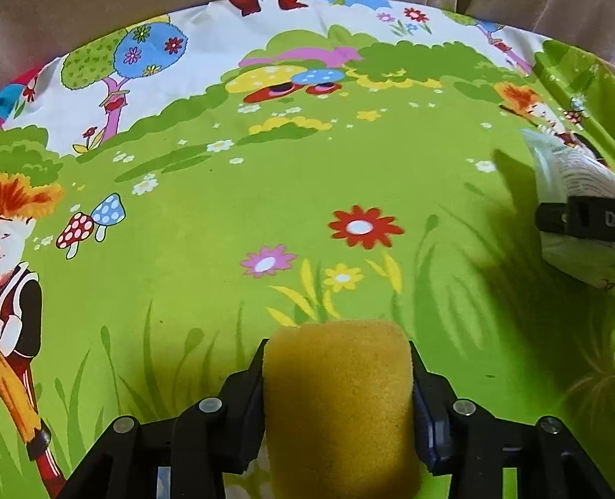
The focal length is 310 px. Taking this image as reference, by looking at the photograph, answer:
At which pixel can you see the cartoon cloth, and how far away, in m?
(222, 241), 0.168 m

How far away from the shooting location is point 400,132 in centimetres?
22.8

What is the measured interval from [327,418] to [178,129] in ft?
0.808

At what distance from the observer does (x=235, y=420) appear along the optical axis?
0.071 m

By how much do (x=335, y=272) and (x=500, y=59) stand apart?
47.9 cm

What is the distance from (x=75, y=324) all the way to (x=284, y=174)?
0.163 meters

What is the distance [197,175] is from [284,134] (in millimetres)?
72

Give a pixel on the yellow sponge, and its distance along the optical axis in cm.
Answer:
(338, 412), 8.1 cm

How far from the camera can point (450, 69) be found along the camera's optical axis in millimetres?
318

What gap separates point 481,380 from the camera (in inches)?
4.85

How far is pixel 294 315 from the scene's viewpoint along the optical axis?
14.4cm

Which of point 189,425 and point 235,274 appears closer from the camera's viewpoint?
point 189,425

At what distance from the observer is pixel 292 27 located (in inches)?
12.91

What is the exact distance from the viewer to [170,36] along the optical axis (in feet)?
0.968

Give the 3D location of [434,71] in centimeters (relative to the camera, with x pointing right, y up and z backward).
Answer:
(15.1, 22.5, -31.1)

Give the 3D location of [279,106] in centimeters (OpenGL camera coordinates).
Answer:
(-2.7, 12.6, -24.8)

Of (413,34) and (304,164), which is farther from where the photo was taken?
(413,34)

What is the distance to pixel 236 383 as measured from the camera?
0.281 ft

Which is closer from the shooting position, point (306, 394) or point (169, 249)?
point (306, 394)
